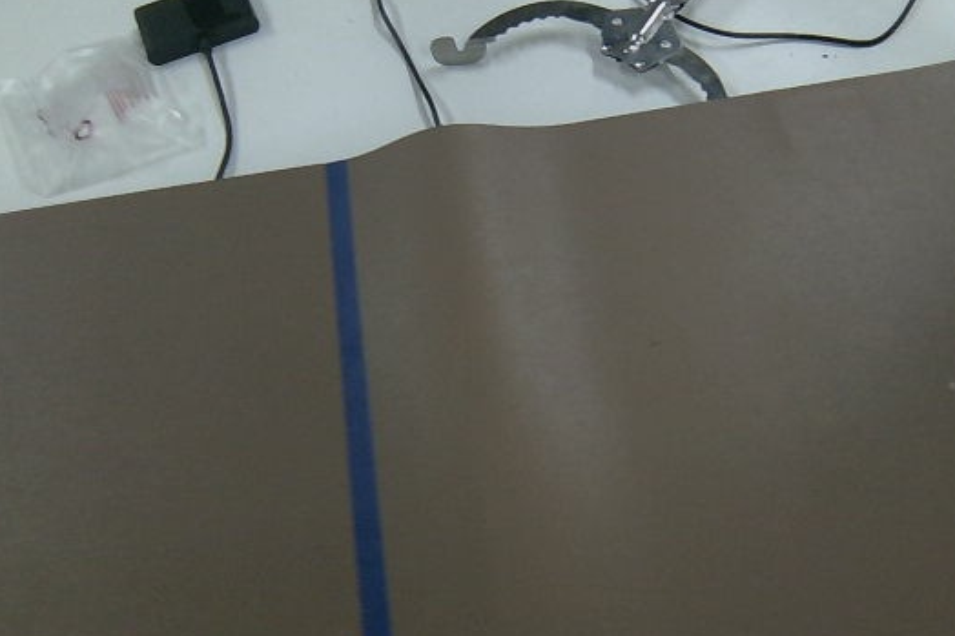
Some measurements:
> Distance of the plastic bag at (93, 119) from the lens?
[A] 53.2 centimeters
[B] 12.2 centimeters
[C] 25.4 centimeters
[A]
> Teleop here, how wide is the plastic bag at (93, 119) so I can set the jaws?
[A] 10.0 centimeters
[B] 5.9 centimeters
[A]
